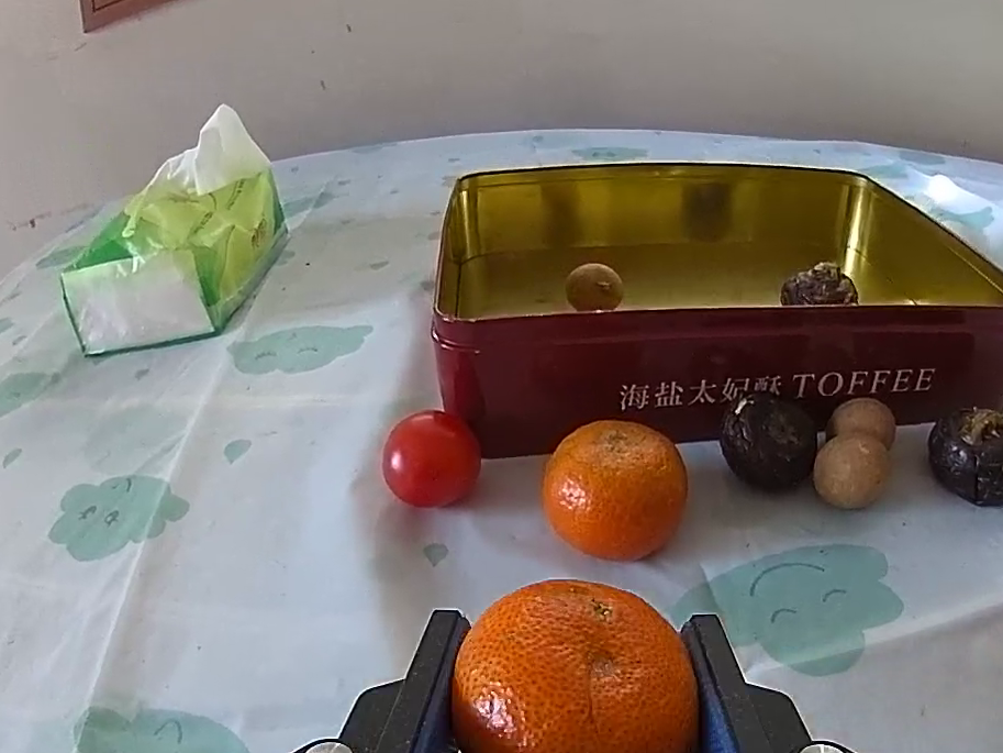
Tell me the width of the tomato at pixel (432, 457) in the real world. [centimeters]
Best guess: 3.1 cm.

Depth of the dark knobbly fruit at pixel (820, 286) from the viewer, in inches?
11.3 in from the camera.

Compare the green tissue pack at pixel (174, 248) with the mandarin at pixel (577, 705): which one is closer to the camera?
Should be the mandarin.

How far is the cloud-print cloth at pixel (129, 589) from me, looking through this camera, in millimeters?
Maybe 182 mm.

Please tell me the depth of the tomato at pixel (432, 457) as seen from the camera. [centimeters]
20.0 cm or so.

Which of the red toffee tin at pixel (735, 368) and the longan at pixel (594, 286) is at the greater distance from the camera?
The longan is farther.

